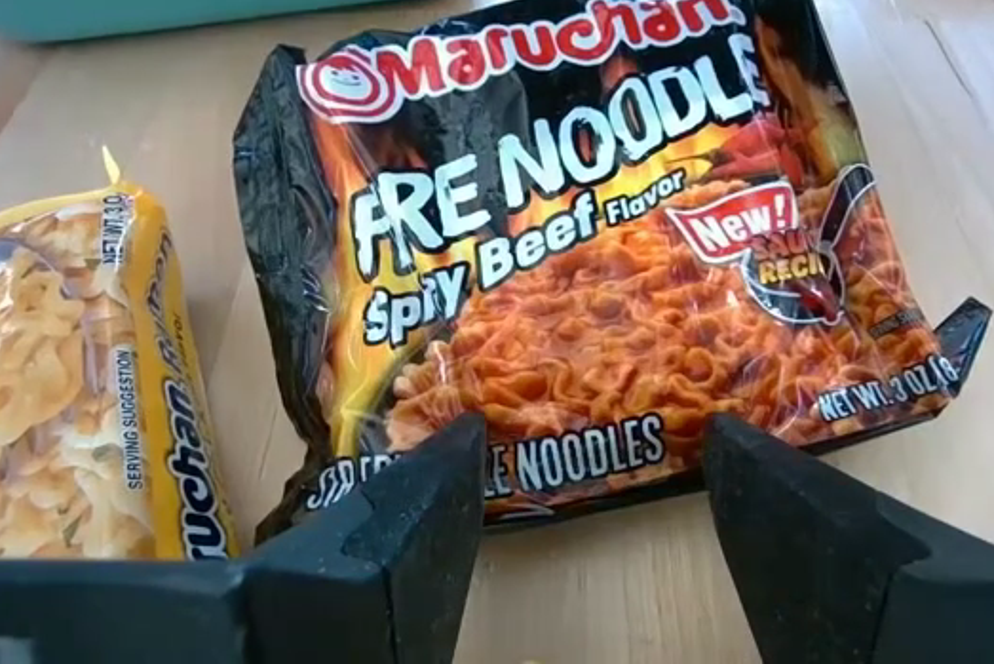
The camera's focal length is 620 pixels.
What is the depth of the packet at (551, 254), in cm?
12.6
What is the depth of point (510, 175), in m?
0.125
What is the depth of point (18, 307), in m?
0.114
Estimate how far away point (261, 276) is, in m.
0.128
